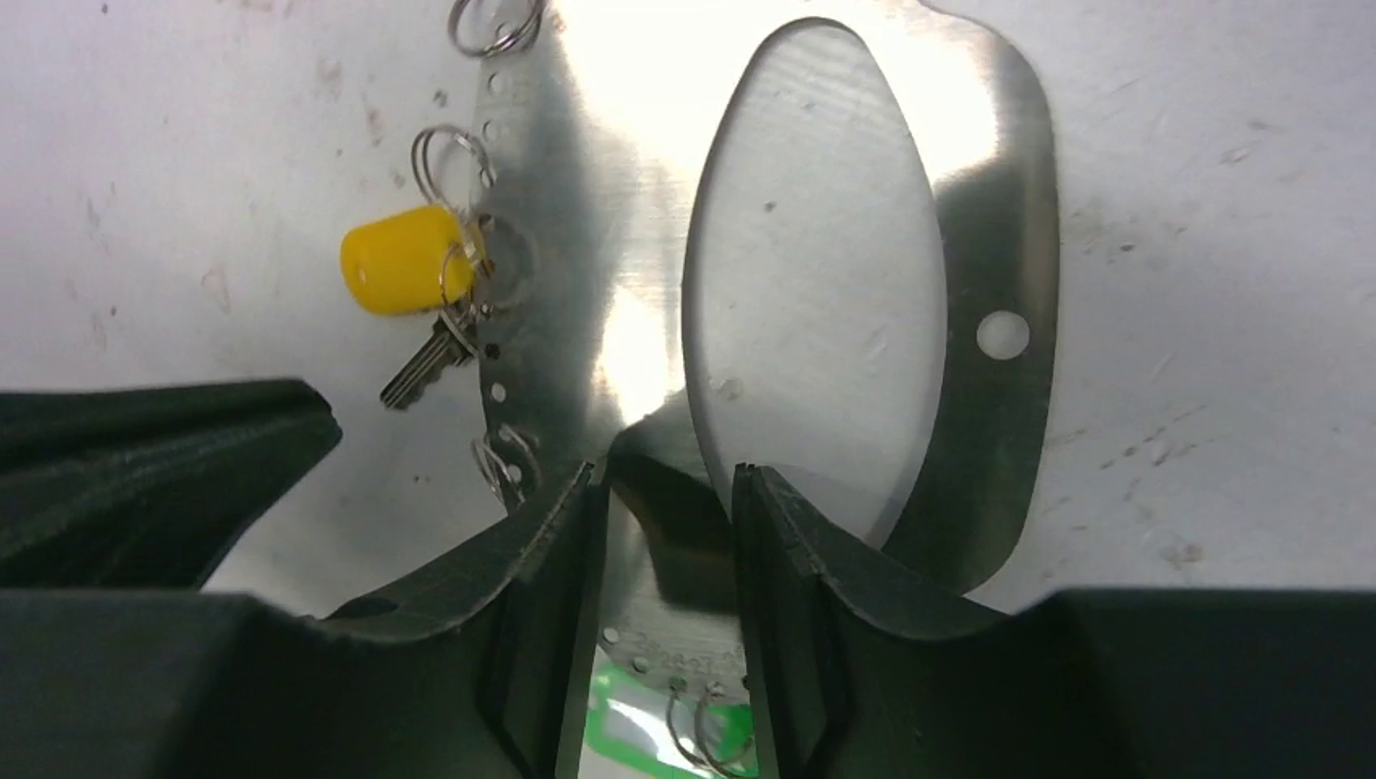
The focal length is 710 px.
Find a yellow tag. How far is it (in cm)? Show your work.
Pixel: (393, 250)
Edges: (398, 214), (428, 306)
Size in pixels = √((428 − 398)² + (306 − 214)²) = 97 px
Physical size ≈ 2.3 cm
Depth = focal length × physical size / size in pixels = 710 × 2.3 / 97 = 16.8 cm
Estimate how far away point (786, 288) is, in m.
0.143
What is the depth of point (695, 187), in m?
0.144
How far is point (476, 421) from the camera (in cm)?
17.8
